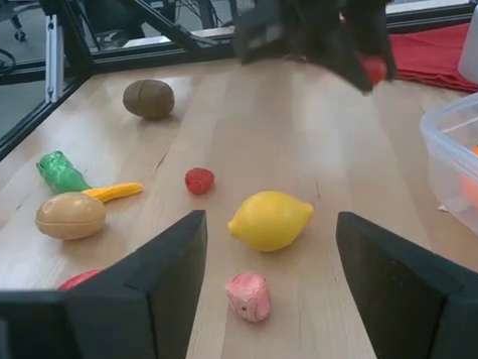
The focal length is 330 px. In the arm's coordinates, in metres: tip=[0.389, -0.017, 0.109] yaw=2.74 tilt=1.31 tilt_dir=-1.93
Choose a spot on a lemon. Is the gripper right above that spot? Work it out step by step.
Lemon: at (271, 221)
Spot straight below the gripper: below the image
Offset right in the image ≈ -0.001 m
Offset up in the image ≈ 0.089 m
Image right, in the arm's axes = (cos(yaw), sin(yaw)) = (cos(2.74), sin(2.74)) = (-0.920, 0.391)
Image up, in the arm's axes = (-sin(yaw), cos(yaw)) = (-0.391, -0.920)
Move = offset right * image right + offset up * image up = -0.001 * (-0.920, 0.391) + 0.089 * (-0.391, -0.920) = (-0.034, -0.082) m
Target = tip + move = (0.389, -0.017) + (-0.034, -0.082) = (0.355, -0.099) m
Length of the move = sqrt((-0.034)^2 + (-0.082)^2) = 0.089 m
Lined up (within 0.02 m)? 0.089 >= 0.02, so no
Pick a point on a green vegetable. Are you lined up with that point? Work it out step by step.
Green vegetable: at (63, 171)
Spot straight below the gripper: below the image
Offset right in the image ≈ -0.203 m
Offset up in the image ≈ 0.192 m
Image right, in the arm's axes = (cos(yaw), sin(yaw)) = (cos(2.74), sin(2.74)) = (-0.920, 0.391)
Image up, in the arm's axes = (-sin(yaw), cos(yaw)) = (-0.391, -0.920)
Move = offset right * image right + offset up * image up = -0.203 * (-0.920, 0.391) + 0.192 * (-0.391, -0.920) = (0.112, -0.256) m
Target = tip + move = (0.389, -0.017) + (0.112, -0.256) = (0.501, -0.273) m
Length of the move = sqrt(0.112^2 + (-0.256)^2) = 0.279 m
Lined up (within 0.02 m)? 0.279 >= 0.02, so no
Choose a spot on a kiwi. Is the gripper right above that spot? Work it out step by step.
Kiwi: at (149, 97)
Spot straight below the gripper: below the image
Offset right in the image ≈ -0.137 m
Offset up in the image ≈ 0.319 m
Image right, in the arm's axes = (cos(yaw), sin(yaw)) = (cos(2.74), sin(2.74)) = (-0.920, 0.391)
Image up, in the arm's axes = (-sin(yaw), cos(yaw)) = (-0.391, -0.920)
Move = offset right * image right + offset up * image up = -0.137 * (-0.920, 0.391) + 0.319 * (-0.391, -0.920) = (0.001, -0.347) m
Target = tip + move = (0.389, -0.017) + (0.001, -0.347) = (0.390, -0.364) m
Length of the move = sqrt(0.001^2 + (-0.347)^2) = 0.347 m
Lined up (within 0.02 m)? 0.347 >= 0.02, so no
